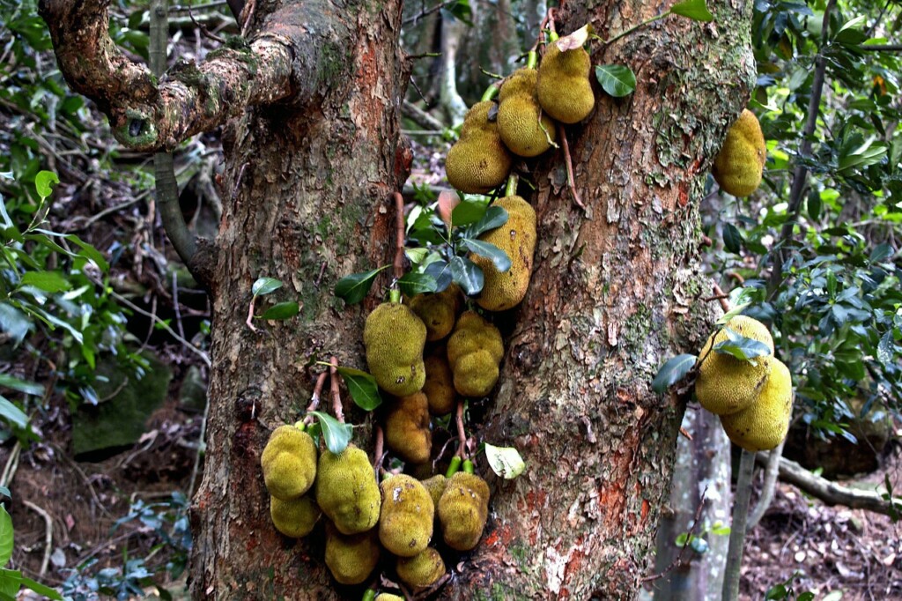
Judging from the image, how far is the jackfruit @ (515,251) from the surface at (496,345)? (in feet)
0.9
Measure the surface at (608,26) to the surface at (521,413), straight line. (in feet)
3.7
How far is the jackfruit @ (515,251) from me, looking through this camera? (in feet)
9.7
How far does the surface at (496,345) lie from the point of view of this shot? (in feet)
9.8
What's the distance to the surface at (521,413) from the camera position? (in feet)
9.4
